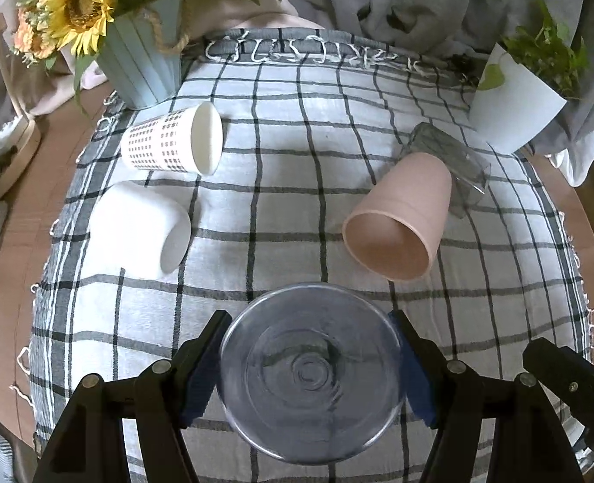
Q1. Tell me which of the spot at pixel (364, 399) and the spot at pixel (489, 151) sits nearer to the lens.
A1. the spot at pixel (364, 399)

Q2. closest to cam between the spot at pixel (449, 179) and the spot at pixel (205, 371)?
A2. the spot at pixel (205, 371)

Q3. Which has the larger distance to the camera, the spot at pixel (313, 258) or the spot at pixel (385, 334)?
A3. the spot at pixel (313, 258)

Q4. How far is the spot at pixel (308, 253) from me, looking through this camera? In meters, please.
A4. 0.223 m

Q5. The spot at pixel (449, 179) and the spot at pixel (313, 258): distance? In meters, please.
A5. 0.145 m

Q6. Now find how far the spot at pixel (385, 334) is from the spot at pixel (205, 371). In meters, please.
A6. 0.065 m

